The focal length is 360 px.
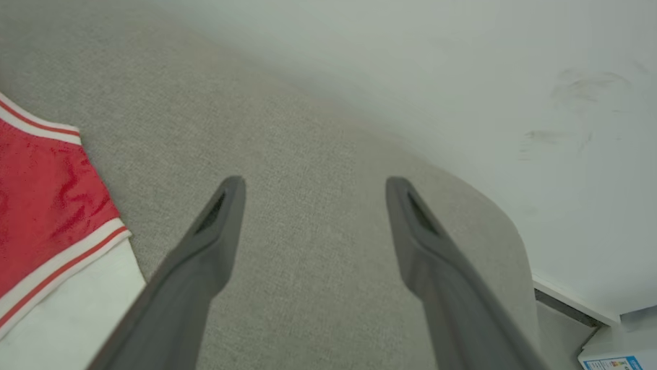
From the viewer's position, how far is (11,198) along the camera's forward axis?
0.708 ft

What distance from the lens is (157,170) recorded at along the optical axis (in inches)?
10.85

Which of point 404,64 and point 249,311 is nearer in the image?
point 249,311

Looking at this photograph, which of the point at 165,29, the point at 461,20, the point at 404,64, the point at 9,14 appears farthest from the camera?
the point at 404,64

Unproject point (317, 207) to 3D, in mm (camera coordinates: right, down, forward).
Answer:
(-10, 20, 325)

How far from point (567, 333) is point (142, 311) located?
3.465 ft

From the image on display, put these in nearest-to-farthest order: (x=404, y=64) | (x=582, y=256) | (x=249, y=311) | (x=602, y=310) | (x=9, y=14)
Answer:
(x=249, y=311) < (x=9, y=14) < (x=404, y=64) < (x=582, y=256) < (x=602, y=310)

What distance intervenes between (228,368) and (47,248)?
14.0 centimetres

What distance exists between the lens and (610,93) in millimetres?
461

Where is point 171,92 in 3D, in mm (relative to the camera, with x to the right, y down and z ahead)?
(-150, -88, 323)

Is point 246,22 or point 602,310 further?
point 602,310

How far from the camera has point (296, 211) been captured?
31.2 centimetres

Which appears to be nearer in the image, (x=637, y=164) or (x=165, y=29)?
(x=165, y=29)

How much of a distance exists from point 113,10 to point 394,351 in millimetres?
437

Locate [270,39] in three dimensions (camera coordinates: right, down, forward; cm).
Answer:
(-9.0, -22.7, 53.1)

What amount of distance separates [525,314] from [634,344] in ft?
1.92

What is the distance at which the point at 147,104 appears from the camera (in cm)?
30.5

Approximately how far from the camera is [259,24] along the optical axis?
51.7 cm

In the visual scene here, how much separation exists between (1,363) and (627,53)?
2.125ft

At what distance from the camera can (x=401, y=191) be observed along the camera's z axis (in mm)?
99

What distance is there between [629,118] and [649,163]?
94mm

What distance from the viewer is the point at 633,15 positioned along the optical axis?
390mm

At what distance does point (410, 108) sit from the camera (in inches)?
22.03
